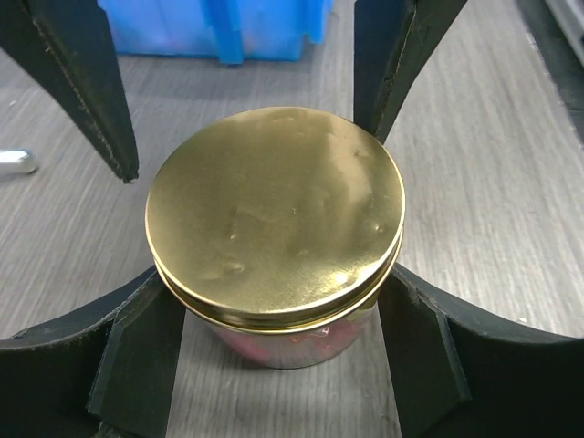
Estimate how far from the lens point column 410, row 371 is.
4.1 inches or so.
is point column 399, row 25 behind point column 183, row 60 depth-wise
(Y/N)
N
how far point column 183, row 60 from point column 150, row 179
I'd say 4.6 inches.
please estimate depth for point column 455, row 45
About 10.5 inches from the camera.
